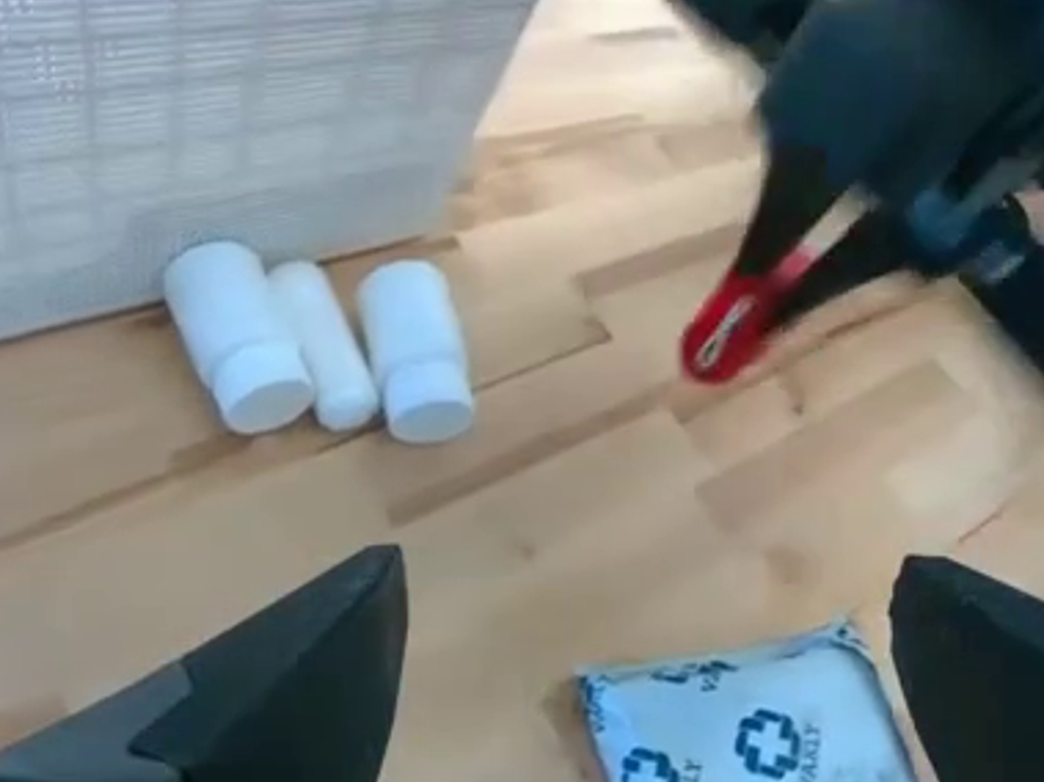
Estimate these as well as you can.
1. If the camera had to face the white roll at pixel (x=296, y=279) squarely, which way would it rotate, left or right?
Left.
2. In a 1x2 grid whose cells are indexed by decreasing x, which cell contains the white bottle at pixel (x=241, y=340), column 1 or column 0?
Column 1.
